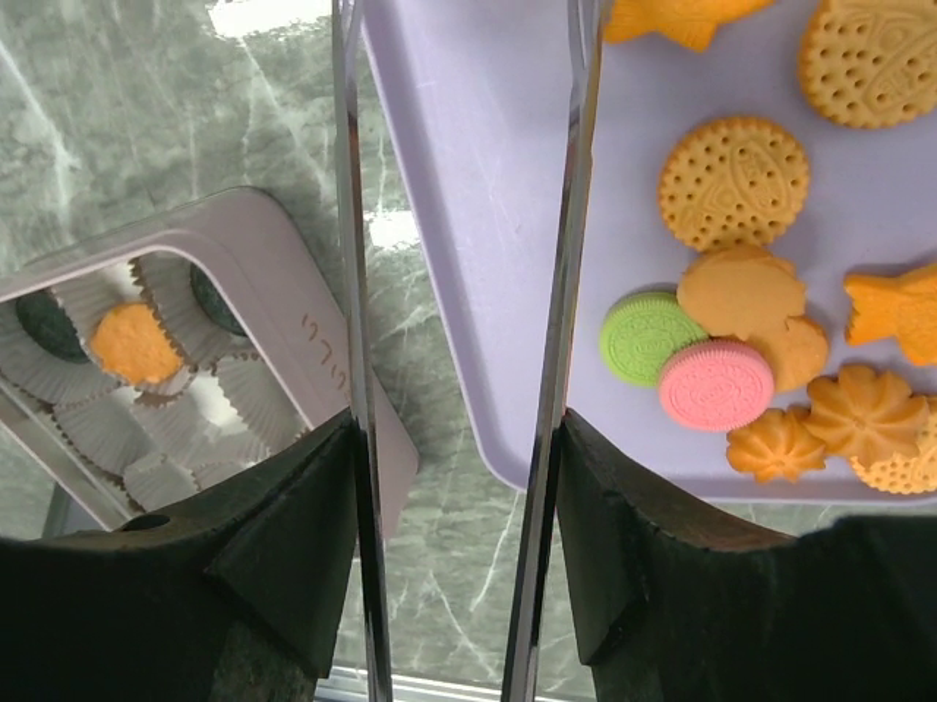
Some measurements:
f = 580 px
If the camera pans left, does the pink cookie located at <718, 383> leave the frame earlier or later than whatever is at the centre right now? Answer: earlier
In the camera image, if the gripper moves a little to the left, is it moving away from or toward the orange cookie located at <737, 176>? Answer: away from
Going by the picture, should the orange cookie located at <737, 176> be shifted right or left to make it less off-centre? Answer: left
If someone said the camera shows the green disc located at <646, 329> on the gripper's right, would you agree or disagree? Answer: agree
